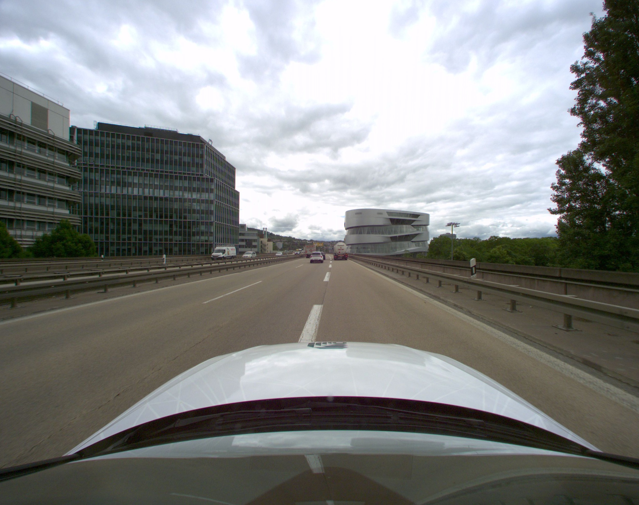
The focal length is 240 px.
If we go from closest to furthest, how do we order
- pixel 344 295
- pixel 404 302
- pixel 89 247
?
pixel 404 302
pixel 344 295
pixel 89 247

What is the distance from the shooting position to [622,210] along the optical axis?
11.7 m

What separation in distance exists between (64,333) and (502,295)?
937 centimetres

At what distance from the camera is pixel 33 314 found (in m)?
6.39

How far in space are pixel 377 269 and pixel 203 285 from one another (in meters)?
13.0

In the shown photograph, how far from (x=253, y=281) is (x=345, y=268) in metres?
10.5

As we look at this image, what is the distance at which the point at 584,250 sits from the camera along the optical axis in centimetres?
1237

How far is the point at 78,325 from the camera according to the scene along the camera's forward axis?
212 inches

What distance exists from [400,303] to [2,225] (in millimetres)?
36553

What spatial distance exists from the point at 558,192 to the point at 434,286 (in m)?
11.7

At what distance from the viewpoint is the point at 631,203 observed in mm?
11088

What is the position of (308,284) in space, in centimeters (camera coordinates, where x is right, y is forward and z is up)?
(-74, 1138, -158)

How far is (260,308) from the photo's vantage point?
6.60 metres

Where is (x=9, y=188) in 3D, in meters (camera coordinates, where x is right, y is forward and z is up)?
(-46.09, 35.05, 9.04)

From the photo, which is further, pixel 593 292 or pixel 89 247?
pixel 89 247

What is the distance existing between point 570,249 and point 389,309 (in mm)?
13871

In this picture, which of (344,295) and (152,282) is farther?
(152,282)

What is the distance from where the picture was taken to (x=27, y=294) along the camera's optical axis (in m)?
6.73

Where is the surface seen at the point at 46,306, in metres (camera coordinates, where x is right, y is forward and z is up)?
(-8.07, 6.97, -1.60)

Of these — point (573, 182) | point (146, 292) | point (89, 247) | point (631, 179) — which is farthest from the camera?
point (89, 247)

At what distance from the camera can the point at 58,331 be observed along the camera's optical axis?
4.96 m

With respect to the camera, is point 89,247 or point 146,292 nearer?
point 146,292

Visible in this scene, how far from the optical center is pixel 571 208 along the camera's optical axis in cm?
1381
